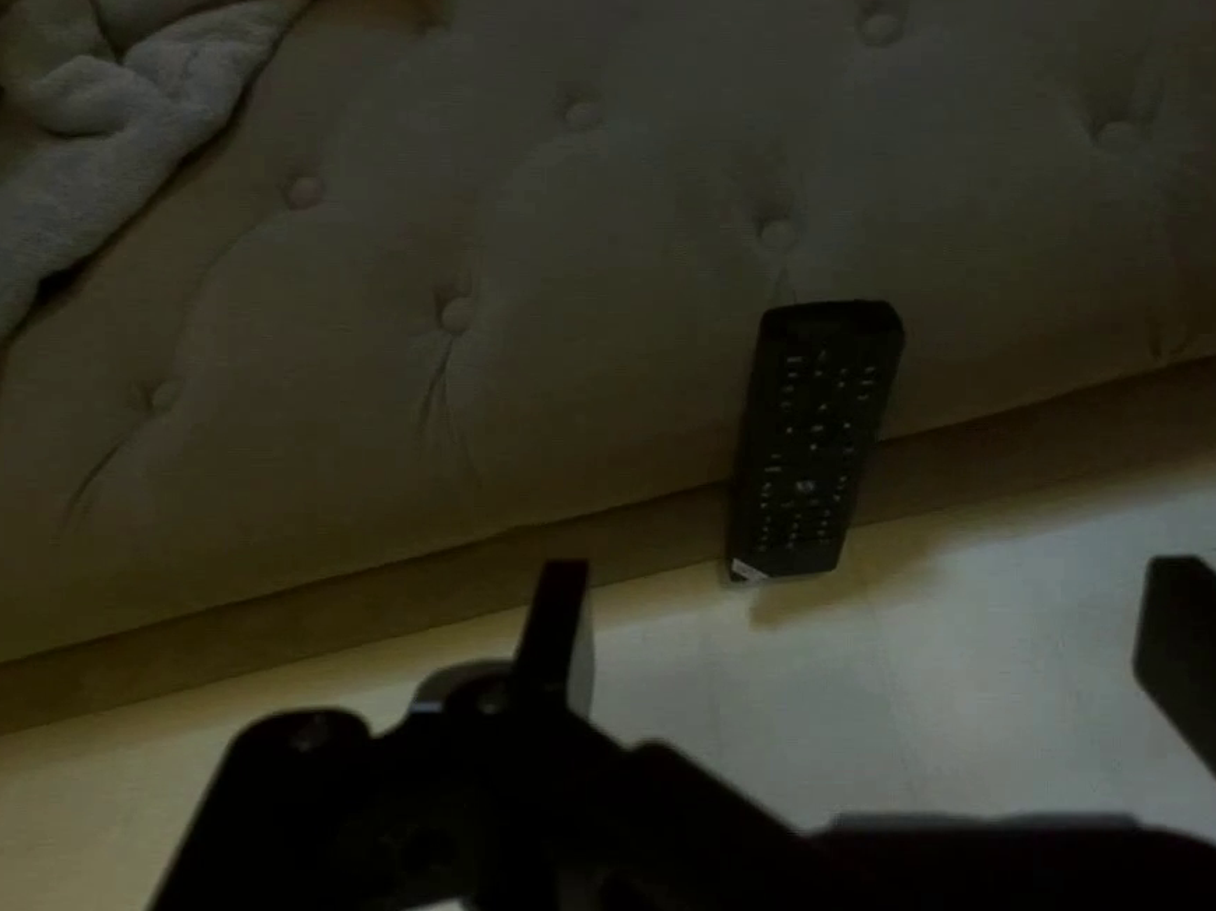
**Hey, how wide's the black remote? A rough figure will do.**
It measures about 55 mm.

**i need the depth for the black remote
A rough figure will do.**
The camera is 417 mm from the black remote.

